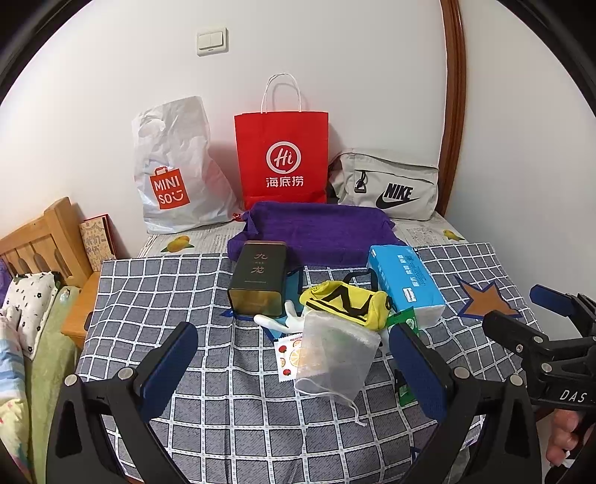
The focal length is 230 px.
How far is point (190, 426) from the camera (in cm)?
20.1
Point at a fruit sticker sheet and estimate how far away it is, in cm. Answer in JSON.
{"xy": [288, 345], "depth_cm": 28.9}
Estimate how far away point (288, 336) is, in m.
0.297
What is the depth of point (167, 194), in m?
0.454
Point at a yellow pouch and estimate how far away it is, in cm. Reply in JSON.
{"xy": [363, 306], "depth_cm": 26.3}
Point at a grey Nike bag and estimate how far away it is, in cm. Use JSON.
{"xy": [377, 178], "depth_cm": 56.7}
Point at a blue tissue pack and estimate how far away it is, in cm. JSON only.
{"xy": [404, 278], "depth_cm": 33.0}
